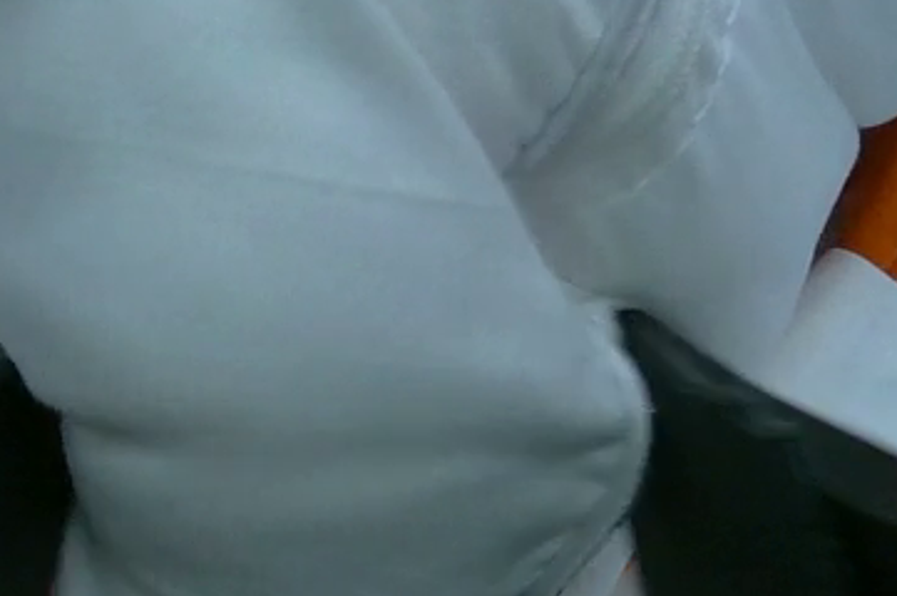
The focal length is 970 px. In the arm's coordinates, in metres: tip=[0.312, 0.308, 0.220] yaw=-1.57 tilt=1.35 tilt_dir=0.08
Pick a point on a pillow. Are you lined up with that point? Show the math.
Pillow: pixel (344, 105)
Spot straight below the gripper: (350, 321)
Offset right in the image ≈ 0.020 m
Offset up in the image ≈ 0.002 m
Image right, in the arm's axes = (cos(yaw), sin(yaw)) = (cos(-1.57), sin(-1.57)) = (0.001, -1.000)
Image up, in the arm's axes = (-sin(yaw), cos(yaw)) = (1.000, 0.001)
Move = offset right · image right + offset up · image up = 0.020 · (0.001, -1.000) + 0.002 · (1.000, 0.001) = (0.002, -0.020) m
Target = tip + move = (0.312, 0.308) + (0.002, -0.020) = (0.314, 0.288) m
Distance to move = √(0.002² + (-0.020)²) = 0.02010 m
Lined up (within 0.02 m)? 0.02010 ≥ 0.02, so no
